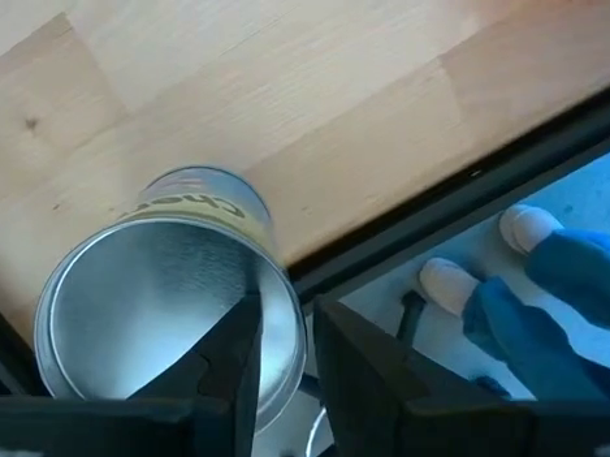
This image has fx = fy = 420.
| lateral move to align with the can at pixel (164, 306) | left 1.2 in |
